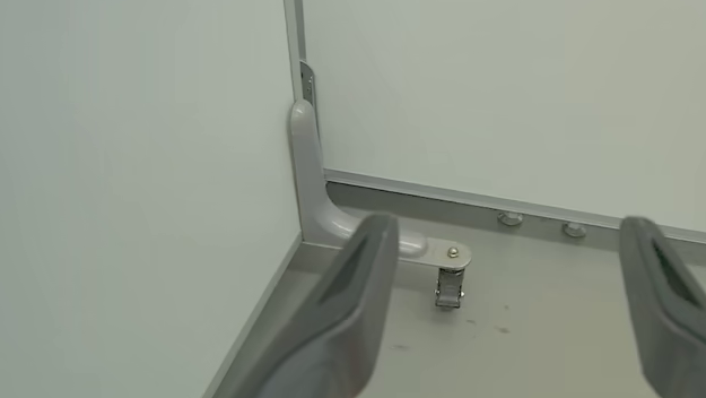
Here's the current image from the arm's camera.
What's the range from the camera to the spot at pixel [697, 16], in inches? The distance from the camera to the spot at pixel [697, 16] is 20.8in.
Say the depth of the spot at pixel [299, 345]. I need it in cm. Relative to the camera, the spot at pixel [299, 345] sits at a depth of 8.2cm.
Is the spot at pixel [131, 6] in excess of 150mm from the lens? yes
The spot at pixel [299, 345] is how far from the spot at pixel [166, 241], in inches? Taking depth into account, the spot at pixel [166, 241] and the spot at pixel [299, 345] are 14.9in apart.
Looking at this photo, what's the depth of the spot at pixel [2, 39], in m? From the viewpoint of this photo, the spot at pixel [2, 39] is 0.281m away.
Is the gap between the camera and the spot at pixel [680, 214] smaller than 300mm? no
